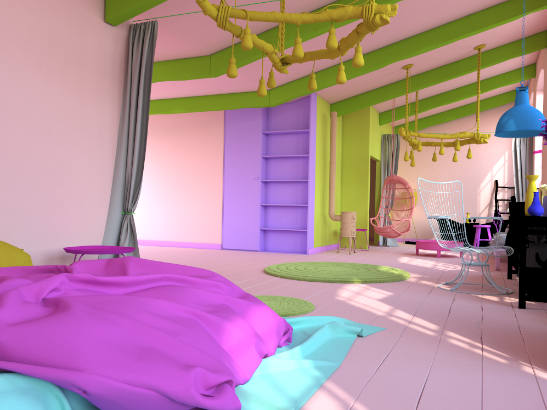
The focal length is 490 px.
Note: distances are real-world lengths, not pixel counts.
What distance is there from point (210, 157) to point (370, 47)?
3.91 m

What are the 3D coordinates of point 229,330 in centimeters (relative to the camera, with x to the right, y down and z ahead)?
(-21, 61, 234)

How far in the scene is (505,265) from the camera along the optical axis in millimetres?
8035

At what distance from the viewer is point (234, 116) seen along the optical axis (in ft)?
31.9

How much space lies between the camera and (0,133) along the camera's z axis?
3837 millimetres

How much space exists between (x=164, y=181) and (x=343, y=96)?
13.6 ft

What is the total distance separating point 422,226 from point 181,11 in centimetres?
993

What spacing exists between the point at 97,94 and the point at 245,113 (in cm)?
502

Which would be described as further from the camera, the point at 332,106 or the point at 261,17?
the point at 332,106

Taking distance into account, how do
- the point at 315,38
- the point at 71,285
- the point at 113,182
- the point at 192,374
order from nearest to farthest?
the point at 192,374 < the point at 71,285 < the point at 113,182 < the point at 315,38

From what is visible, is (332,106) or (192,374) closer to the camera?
(192,374)

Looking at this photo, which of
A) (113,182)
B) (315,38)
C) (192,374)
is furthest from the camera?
(315,38)

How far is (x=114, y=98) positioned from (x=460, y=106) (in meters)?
10.5

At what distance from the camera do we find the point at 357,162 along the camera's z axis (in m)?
11.0

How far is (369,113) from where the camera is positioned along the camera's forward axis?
35.7 ft

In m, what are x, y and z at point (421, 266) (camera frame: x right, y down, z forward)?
(2.30, 0.95, 7.56)

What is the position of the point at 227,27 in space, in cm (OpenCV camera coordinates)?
(-39, -153, 420)

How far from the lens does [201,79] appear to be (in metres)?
7.99

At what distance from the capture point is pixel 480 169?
42.5 ft

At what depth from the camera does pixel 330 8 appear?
6040 millimetres

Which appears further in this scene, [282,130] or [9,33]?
[282,130]

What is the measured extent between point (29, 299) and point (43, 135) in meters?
2.53

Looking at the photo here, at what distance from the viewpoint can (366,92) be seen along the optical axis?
32.6ft
